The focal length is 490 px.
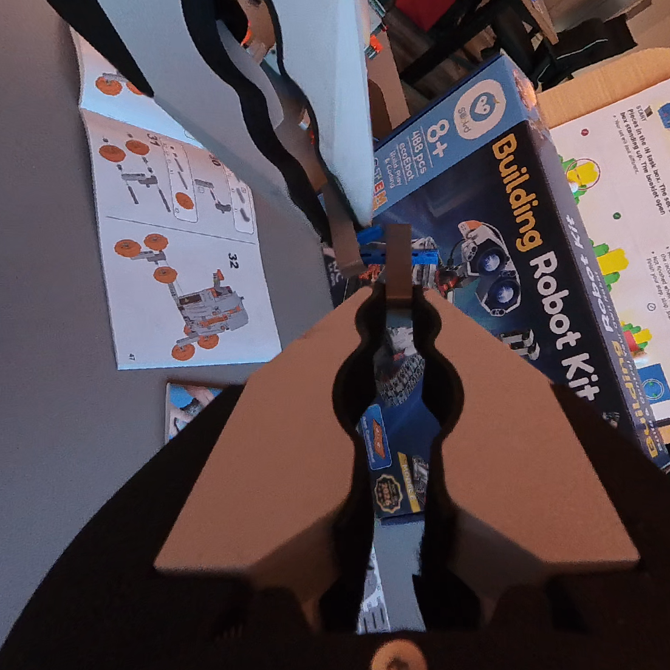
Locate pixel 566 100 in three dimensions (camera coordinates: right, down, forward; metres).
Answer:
(0.225, -0.224, 0.433)

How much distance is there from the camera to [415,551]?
432 millimetres

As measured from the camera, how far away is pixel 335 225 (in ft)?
0.515

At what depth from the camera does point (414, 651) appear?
0.052 m

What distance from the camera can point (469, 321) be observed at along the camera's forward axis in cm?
11.0

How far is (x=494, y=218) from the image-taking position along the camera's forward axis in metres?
0.345

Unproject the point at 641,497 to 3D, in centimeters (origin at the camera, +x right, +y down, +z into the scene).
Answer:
(4.6, 2.4, 6.7)

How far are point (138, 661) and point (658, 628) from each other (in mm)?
60

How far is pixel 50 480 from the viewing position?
0.905ft

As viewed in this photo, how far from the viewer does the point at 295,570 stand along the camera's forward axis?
6.8 centimetres

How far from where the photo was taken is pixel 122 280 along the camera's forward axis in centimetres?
33.8
